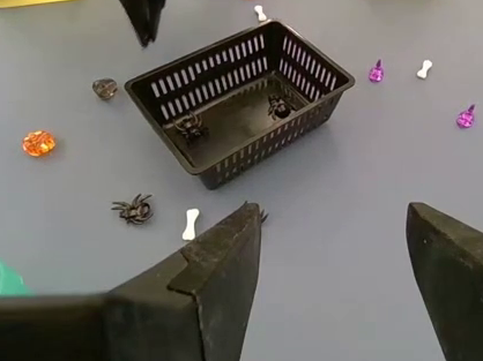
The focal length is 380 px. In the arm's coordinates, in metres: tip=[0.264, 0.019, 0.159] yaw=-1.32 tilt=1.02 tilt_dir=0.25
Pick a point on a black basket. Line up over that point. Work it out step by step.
Black basket: pixel (216, 85)
Going straight down, the gripper lands at: (315, 347)
Error right in the image ~ -0.088 m
Error up in the image ~ 0.215 m
Image right, in the arm's axes = (cos(yaw), sin(yaw)) = (cos(-1.32), sin(-1.32)) = (0.248, -0.969)
Image up, in the arm's axes = (-sin(yaw), cos(yaw)) = (0.969, 0.248)
Move = error right * image right + error up * image up = -0.088 * (0.248, -0.969) + 0.215 * (0.969, 0.248) = (0.187, 0.139) m
Target = tip + move = (0.264, 0.019) + (0.187, 0.139) = (0.451, 0.158) m
Distance to move = sqrt(0.187**2 + 0.139**2) = 0.233 m
Lined up before moving (within 0.02 m)? 0.233 >= 0.02, so no
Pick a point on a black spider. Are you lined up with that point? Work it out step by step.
Black spider: pixel (191, 127)
Going straight down, the gripper lands at: (315, 347)
Error right in the image ~ -0.108 m
Error up in the image ~ 0.178 m
Image right, in the arm's axes = (cos(yaw), sin(yaw)) = (cos(-1.32), sin(-1.32)) = (0.248, -0.969)
Image up, in the arm's axes = (-sin(yaw), cos(yaw)) = (0.969, 0.248)
Move = error right * image right + error up * image up = -0.108 * (0.248, -0.969) + 0.178 * (0.969, 0.248) = (0.146, 0.149) m
Target = tip + move = (0.264, 0.019) + (0.146, 0.149) = (0.410, 0.168) m
Distance to move = sqrt(0.146**2 + 0.149**2) = 0.209 m
Lined up (within 0.02 m)? 0.209 >= 0.02, so no
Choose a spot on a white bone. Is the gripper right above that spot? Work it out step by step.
White bone: pixel (193, 212)
Going straight down, the gripper lands at: (315, 347)
Error right in the image ~ -0.092 m
Error up in the image ~ 0.093 m
Image right, in the arm's axes = (cos(yaw), sin(yaw)) = (cos(-1.32), sin(-1.32)) = (0.248, -0.969)
Image up, in the arm's axes = (-sin(yaw), cos(yaw)) = (0.969, 0.248)
Move = error right * image right + error up * image up = -0.092 * (0.248, -0.969) + 0.093 * (0.969, 0.248) = (0.067, 0.112) m
Target = tip + move = (0.264, 0.019) + (0.067, 0.112) = (0.331, 0.131) m
Distance to move = sqrt(0.067**2 + 0.112**2) = 0.131 m
Lined up (within 0.02 m)? 0.131 >= 0.02, so no
